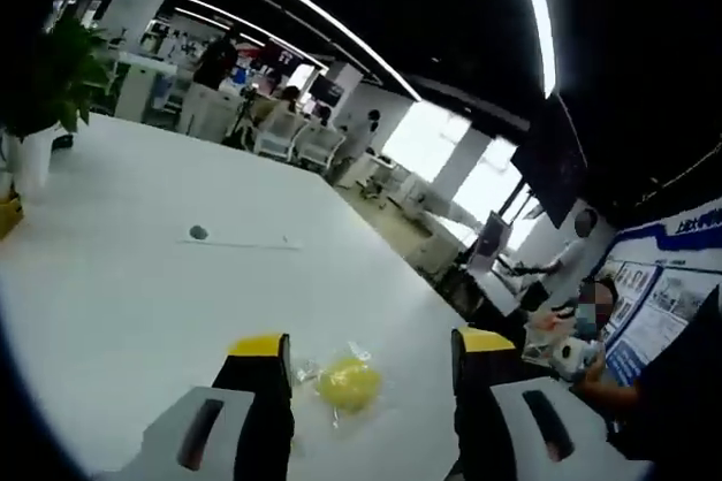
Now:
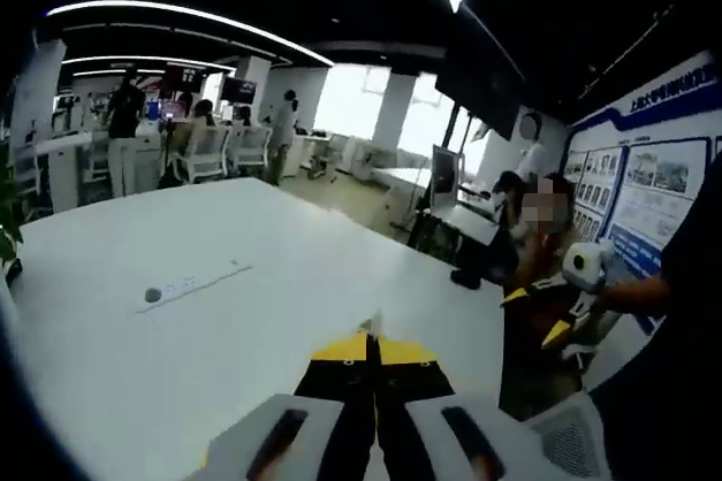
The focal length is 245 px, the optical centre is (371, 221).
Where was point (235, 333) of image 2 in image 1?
[261, 298]
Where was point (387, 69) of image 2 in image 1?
[467, 122]
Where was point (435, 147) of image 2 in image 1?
[492, 213]
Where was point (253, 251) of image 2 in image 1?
[301, 238]
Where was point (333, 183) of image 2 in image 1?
[381, 209]
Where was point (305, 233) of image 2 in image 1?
[350, 242]
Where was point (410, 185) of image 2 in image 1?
[453, 238]
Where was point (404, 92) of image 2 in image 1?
[476, 149]
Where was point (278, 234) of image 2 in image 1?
[326, 233]
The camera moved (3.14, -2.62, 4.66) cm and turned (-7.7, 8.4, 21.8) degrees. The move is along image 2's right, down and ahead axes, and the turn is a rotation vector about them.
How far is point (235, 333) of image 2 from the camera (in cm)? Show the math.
Same point in image 1: (261, 298)
Lens distortion: too large to triangulate
Estimated depth ≈ 31.9 cm
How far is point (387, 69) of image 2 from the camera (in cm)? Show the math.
Same point in image 1: (467, 122)
Lens distortion: too large to triangulate
Estimated depth ≈ 461.6 cm
